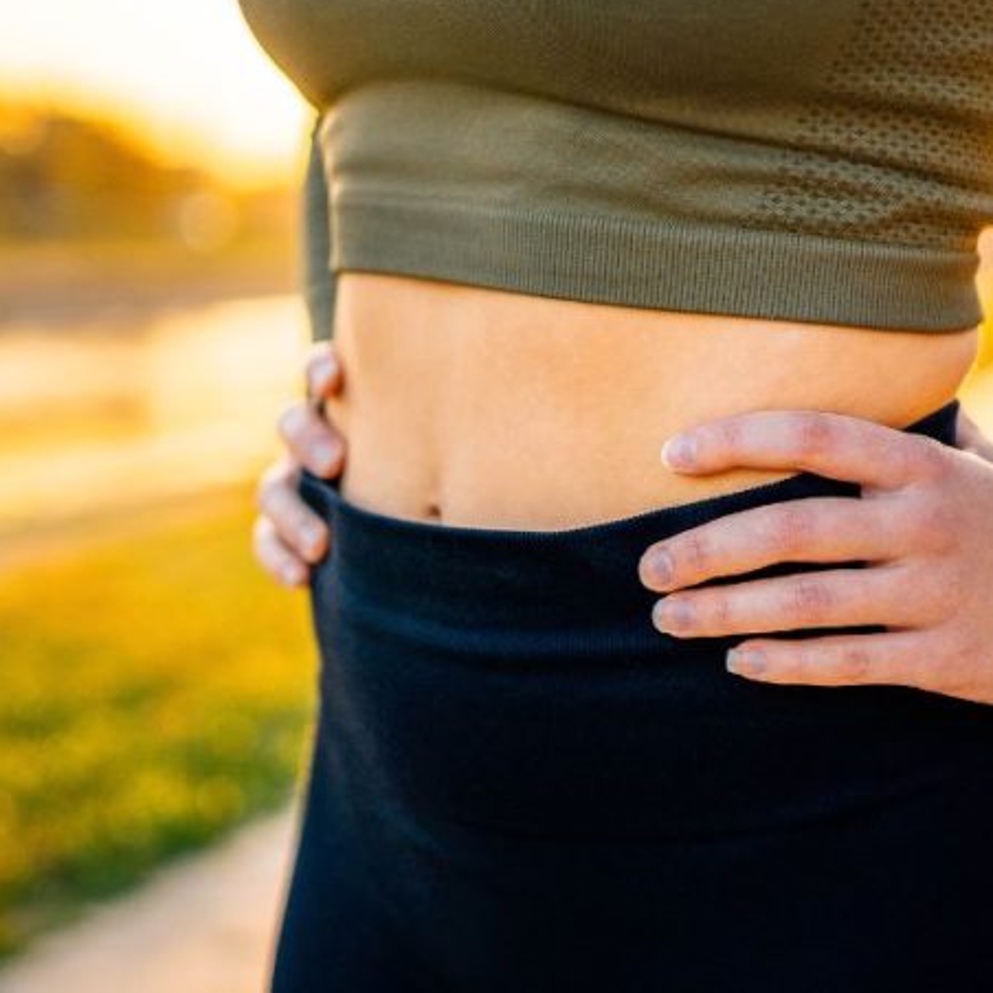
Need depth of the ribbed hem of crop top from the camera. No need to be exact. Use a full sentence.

Along the camera's viewing axis, the ribbed hem of crop top is 28 inches out.

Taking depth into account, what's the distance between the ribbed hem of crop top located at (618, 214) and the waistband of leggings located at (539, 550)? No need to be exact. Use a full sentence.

The distance separating the ribbed hem of crop top located at (618, 214) and the waistband of leggings located at (539, 550) is roughly 5 inches.

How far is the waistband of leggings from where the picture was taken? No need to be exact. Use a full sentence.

In camera coordinates, the waistband of leggings has a depth of 28 inches.

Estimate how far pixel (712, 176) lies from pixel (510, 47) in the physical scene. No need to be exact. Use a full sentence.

Pixel (712, 176) lies at a distance from pixel (510, 47) of about 3 inches.

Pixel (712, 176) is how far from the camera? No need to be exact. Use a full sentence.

From the lens, pixel (712, 176) is about 27 inches away.

